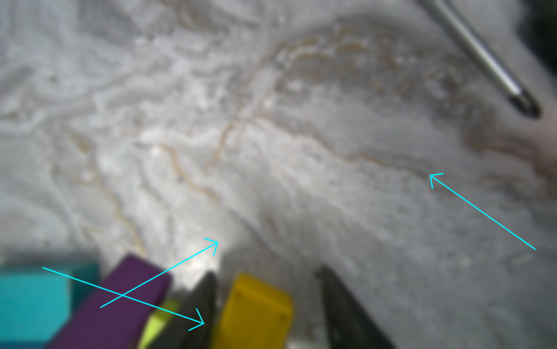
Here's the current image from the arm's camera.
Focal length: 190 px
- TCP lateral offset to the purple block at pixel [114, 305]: left by 0.068 m
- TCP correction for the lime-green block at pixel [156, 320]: left by 0.049 m and down by 0.003 m
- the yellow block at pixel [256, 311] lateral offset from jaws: left by 0.006 m
